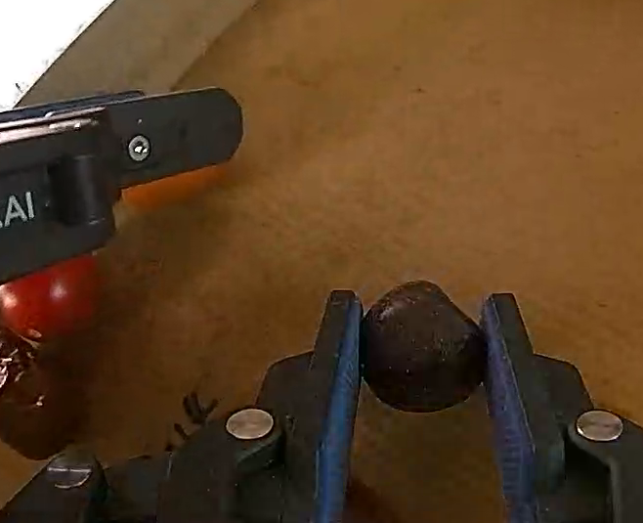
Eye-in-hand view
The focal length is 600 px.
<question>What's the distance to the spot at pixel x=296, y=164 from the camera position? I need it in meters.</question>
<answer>0.164m.</answer>
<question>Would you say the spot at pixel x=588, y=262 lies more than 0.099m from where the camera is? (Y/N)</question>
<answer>Y.</answer>
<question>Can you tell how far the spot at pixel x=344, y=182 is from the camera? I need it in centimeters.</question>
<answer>15.7cm.</answer>
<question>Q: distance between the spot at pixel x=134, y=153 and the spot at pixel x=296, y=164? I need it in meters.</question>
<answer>0.055m.</answer>
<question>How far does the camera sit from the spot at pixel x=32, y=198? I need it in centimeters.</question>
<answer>6.9cm.</answer>
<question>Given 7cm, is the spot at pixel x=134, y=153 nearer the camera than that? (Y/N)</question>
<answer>N.</answer>
